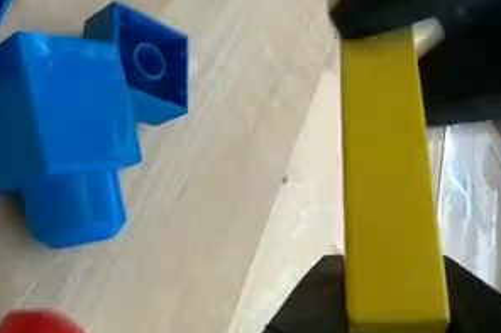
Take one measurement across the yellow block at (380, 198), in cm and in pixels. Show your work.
Actual size ≈ 1.5 cm
Endpoints: (344, 201), (432, 195)
Size in the image = √((432 − 344)² + (201 − 195)²) = 88 px
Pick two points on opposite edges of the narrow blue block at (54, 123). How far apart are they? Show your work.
Actual size ≈ 3.9 cm
Endpoints: (36, 34), (65, 173)
Size in the image = √((65 − 36)² + (173 − 34)²) = 142 px
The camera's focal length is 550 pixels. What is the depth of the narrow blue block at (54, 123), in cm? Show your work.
Distance from the camera = focal length × actual size ÷ size in the image = 550 × 3.9 ÷ 142 = 15.1 cm
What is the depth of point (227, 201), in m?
0.24
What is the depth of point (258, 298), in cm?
24.2
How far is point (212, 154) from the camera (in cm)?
23.8
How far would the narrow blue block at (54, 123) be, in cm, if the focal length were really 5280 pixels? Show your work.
Distance from the camera = focal length × actual size ÷ size in the image = 5280 × 3.9 ÷ 142 = 145.0 cm
